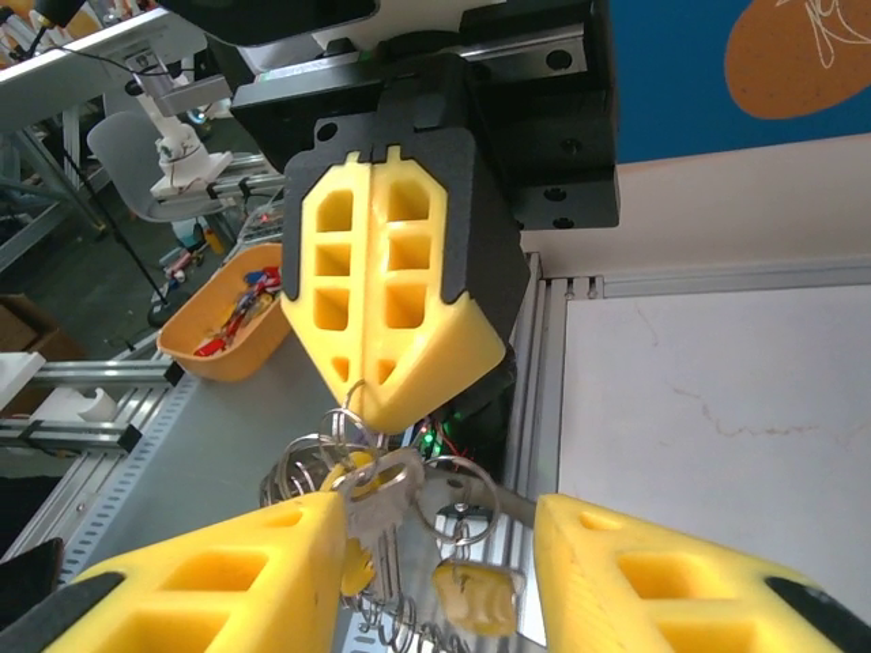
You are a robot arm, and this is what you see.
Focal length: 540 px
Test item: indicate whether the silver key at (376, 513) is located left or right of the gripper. left
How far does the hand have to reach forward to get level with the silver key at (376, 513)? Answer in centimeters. 1.9
